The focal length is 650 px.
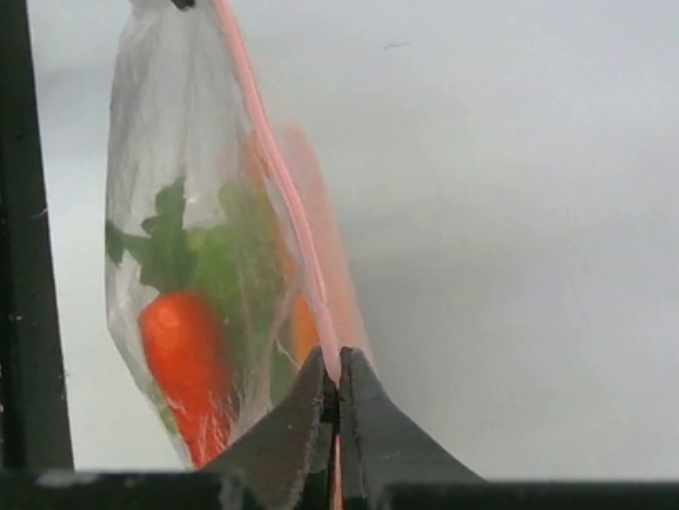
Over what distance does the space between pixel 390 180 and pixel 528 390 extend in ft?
0.640

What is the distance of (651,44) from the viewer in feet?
1.983

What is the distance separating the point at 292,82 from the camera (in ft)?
1.870

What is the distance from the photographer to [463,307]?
47.9 cm

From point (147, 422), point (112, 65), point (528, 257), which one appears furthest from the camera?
point (112, 65)

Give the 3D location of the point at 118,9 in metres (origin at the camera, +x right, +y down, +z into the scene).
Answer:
(-0.201, -0.223, 0.602)

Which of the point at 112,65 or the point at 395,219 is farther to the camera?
the point at 112,65

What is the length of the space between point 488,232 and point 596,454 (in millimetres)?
180

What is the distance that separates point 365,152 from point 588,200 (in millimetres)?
185

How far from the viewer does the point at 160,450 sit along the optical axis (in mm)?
423

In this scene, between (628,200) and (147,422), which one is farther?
(628,200)

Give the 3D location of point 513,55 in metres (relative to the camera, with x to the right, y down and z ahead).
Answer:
(0.157, -0.179, 0.593)

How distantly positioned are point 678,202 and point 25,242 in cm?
51.5

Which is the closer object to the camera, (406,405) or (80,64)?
(406,405)

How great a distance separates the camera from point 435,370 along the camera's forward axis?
1.494 feet

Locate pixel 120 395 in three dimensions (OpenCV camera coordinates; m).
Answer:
(-0.149, 0.096, 0.439)

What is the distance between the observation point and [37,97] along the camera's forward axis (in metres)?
0.554

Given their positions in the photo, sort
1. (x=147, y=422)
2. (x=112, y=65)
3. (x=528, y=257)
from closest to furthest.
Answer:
(x=147, y=422), (x=528, y=257), (x=112, y=65)

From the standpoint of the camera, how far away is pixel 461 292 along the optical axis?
485mm

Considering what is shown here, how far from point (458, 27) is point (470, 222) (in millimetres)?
205

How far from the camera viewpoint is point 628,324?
18.80 inches

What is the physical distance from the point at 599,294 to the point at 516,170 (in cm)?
12.1

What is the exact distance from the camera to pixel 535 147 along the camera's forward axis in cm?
54.7
